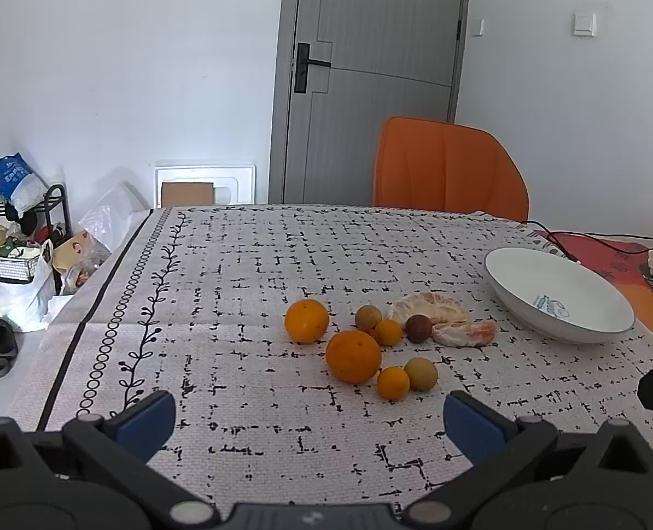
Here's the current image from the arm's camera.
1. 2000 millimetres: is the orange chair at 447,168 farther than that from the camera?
no
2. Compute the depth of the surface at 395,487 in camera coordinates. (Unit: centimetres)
around 22.0 centimetres
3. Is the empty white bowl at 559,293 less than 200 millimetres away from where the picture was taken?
no
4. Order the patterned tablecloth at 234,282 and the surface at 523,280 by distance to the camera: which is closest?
the patterned tablecloth at 234,282
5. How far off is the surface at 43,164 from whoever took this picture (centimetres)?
around 157.5 centimetres
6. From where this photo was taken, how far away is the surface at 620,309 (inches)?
around 15.9 inches
